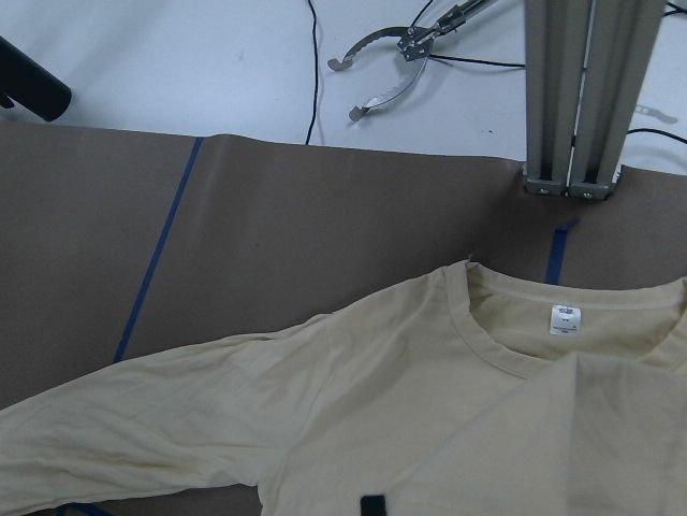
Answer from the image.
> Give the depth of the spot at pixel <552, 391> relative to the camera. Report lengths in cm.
Its depth is about 26.8cm.
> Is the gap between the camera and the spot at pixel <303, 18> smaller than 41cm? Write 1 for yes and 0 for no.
0
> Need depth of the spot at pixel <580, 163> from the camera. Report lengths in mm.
It's 363mm away.
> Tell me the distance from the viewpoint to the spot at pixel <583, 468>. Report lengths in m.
0.321m or so.
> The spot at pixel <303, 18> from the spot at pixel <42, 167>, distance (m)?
It's about 0.417m.
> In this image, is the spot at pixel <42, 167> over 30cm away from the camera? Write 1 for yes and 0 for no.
1
